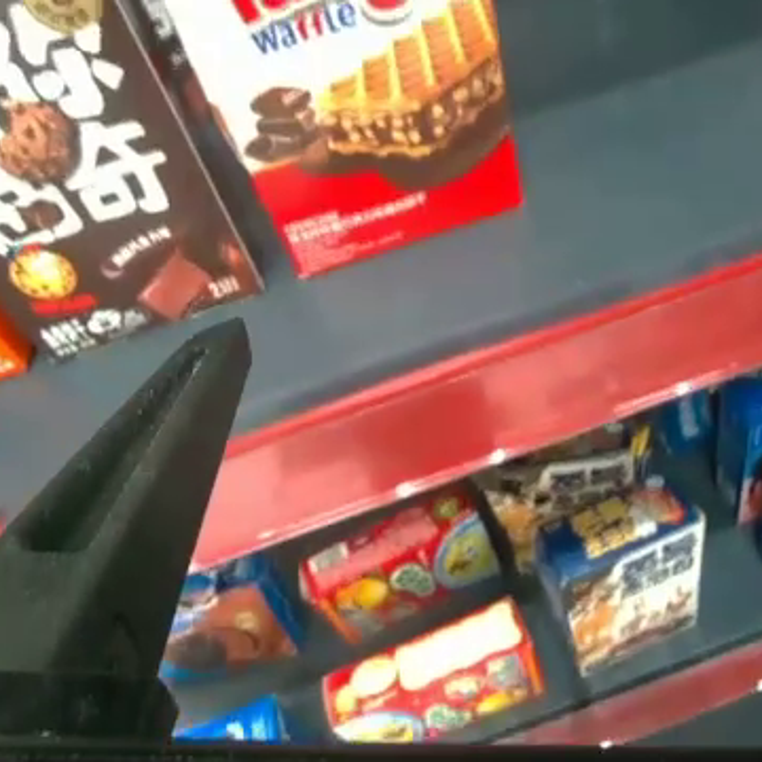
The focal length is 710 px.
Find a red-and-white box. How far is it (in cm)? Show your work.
Location: (352, 85)
Edges: (230, 139), (504, 98)
Size in pixels = sqrt((504 - 230)^2 + (139 - 98)^2) = 277 px
Physical size ≈ 9.6 cm
Depth = focal length * physical size / size in pixels = 710 * 9.6 / 277 = 24.6 cm
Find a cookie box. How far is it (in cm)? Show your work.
Location: (386, 572)
Edges: (318, 606), (481, 525)
Size in pixels = sqrt((481 - 318)^2 + (606 - 525)^2) = 182 px
Physical size ≈ 14.3 cm
Depth = focal length * physical size / size in pixels = 710 * 14.3 / 182 = 55.8 cm
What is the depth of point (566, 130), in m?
0.322
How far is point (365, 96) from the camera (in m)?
0.237
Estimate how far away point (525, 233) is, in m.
0.274
